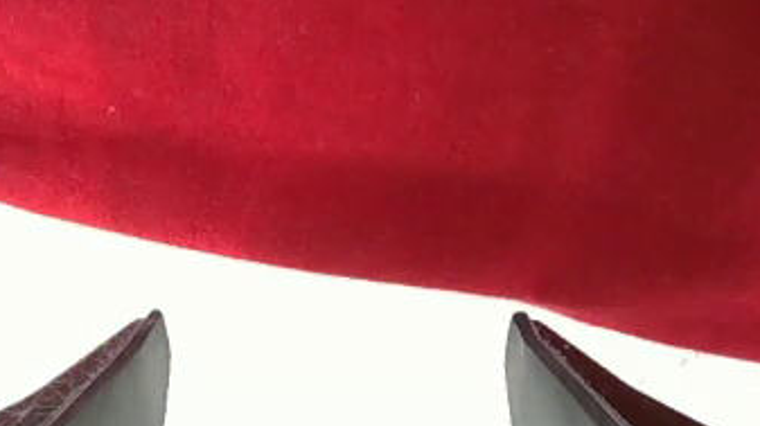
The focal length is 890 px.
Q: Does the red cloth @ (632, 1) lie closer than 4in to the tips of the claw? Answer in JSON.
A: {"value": true}
